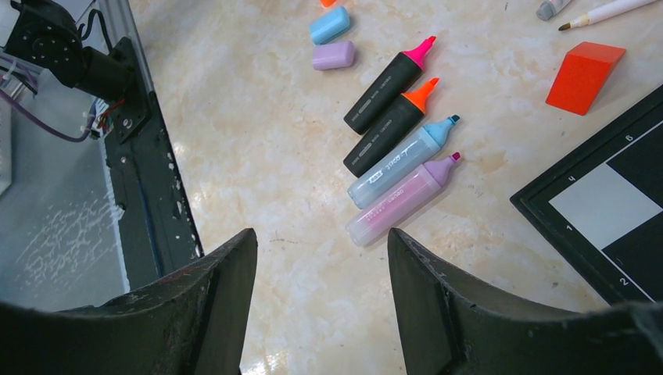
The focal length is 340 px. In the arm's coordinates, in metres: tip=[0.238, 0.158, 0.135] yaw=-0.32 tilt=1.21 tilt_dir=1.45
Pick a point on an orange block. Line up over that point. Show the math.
Orange block: pixel (593, 58)
Spot straight below the gripper: (403, 259)
Offset right in the image ~ 0.133 m
Offset up in the image ~ 0.110 m
Image right, in the arm's axes = (cos(yaw), sin(yaw)) = (cos(-0.32), sin(-0.32)) = (0.949, -0.315)
Image up, in the arm's axes = (-sin(yaw), cos(yaw)) = (0.315, 0.949)
Move = offset right * image right + offset up * image up = 0.133 * (0.949, -0.315) + 0.110 * (0.315, 0.949) = (0.161, 0.062) m
New position = tip + move = (0.238, 0.158) + (0.161, 0.062) = (0.399, 0.220) m
Length of the move = sqrt(0.161**2 + 0.062**2) = 0.173 m
Lined up before moving (within 0.02 m)? 0.173 >= 0.02, so no
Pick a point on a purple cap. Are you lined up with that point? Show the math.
Purple cap: pixel (332, 55)
Spot straight below the gripper: (403, 259)
Offset right in the image ~ -0.049 m
Offset up in the image ~ 0.187 m
Image right, in the arm's axes = (cos(yaw), sin(yaw)) = (cos(-0.32), sin(-0.32)) = (0.949, -0.315)
Image up, in the arm's axes = (-sin(yaw), cos(yaw)) = (0.315, 0.949)
Move = offset right * image right + offset up * image up = -0.049 * (0.949, -0.315) + 0.187 * (0.315, 0.949) = (0.012, 0.193) m
New position = tip + move = (0.238, 0.158) + (0.012, 0.193) = (0.250, 0.351) m
Length of the move = sqrt(0.012**2 + 0.193**2) = 0.193 m
Lined up (within 0.02 m)? 0.193 >= 0.02, so no
